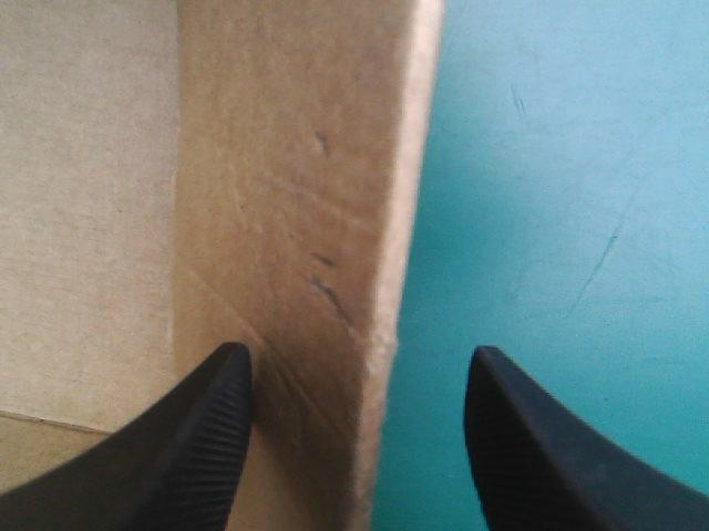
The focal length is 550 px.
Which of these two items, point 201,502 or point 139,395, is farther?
point 139,395

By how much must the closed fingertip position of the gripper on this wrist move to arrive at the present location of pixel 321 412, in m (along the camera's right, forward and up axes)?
(-0.007, -0.022, 0.001)

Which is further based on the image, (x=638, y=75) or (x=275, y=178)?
(x=638, y=75)

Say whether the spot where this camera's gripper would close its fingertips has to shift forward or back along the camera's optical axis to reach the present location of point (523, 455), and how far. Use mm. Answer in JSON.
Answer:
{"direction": "back", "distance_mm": 35}

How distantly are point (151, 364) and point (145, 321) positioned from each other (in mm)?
17

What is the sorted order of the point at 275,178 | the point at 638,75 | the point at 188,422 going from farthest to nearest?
the point at 638,75
the point at 275,178
the point at 188,422

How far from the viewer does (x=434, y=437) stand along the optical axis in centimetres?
20.0

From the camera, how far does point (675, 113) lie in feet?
0.531

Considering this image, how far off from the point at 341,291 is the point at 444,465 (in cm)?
13.7

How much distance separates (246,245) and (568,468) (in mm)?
82

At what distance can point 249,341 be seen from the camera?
0.425 ft

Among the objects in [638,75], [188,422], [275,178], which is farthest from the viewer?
[638,75]

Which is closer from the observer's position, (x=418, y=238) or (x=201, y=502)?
(x=201, y=502)

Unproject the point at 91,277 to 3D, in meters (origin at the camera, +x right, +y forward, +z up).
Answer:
(-0.090, 0.190, -0.013)

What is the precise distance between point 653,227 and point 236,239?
0.127m

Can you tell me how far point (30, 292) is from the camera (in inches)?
7.65

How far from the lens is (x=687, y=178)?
166 millimetres

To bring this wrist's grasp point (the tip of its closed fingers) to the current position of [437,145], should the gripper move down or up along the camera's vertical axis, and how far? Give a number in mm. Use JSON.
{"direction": "up", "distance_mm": 62}

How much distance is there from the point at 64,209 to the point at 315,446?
130mm

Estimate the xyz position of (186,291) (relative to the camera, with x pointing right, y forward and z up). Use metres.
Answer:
(-0.053, 0.175, -0.016)

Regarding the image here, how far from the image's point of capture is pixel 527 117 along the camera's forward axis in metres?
0.168

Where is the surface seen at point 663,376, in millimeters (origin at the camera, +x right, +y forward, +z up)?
(102, 183, -45)

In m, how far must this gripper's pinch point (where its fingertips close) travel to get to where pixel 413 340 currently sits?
0.072

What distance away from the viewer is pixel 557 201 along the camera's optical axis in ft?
0.566

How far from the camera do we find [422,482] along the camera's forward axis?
20.5 cm

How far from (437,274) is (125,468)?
0.127m

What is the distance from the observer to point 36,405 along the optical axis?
207mm
